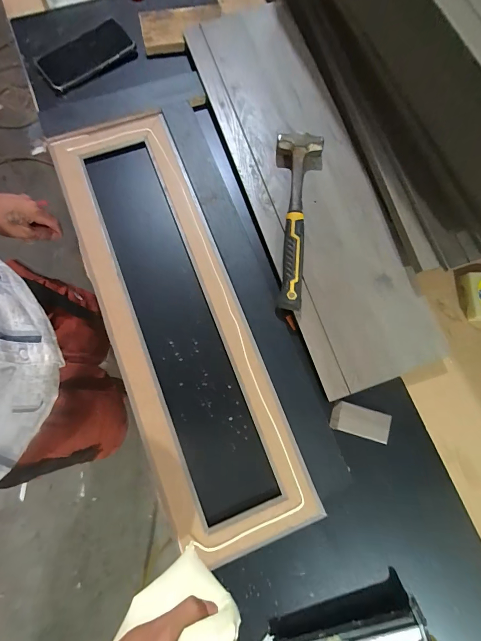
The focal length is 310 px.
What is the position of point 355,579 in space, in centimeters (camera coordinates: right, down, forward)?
(14.9, 33.5, 39.1)

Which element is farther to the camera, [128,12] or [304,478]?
[128,12]

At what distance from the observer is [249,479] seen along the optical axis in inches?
16.41

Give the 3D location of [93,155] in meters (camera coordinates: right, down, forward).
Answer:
(-0.244, -0.273, 0.511)

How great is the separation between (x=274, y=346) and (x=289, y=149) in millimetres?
306

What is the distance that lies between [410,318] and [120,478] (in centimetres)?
116.4

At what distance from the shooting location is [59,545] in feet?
3.697

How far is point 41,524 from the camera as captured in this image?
114.1 centimetres

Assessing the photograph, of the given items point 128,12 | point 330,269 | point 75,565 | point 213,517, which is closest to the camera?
point 213,517

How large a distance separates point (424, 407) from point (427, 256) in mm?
217

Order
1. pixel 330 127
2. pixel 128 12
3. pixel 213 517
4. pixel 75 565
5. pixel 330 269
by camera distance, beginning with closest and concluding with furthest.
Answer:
pixel 213 517 → pixel 330 269 → pixel 330 127 → pixel 128 12 → pixel 75 565

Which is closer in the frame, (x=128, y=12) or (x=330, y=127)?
(x=330, y=127)

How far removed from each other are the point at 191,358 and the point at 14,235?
350mm

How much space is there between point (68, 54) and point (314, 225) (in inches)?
20.21

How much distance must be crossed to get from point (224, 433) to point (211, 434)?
0.059 ft

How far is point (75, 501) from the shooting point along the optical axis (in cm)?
114.0

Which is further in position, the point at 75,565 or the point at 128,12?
the point at 75,565

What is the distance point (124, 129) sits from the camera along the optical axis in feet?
1.642

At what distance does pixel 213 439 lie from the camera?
429 millimetres

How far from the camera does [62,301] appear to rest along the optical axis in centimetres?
55.6

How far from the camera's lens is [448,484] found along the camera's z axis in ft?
1.410

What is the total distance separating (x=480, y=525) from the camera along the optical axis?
1.364 ft

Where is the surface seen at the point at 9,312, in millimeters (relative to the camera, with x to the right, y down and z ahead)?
(-263, -9, 349)
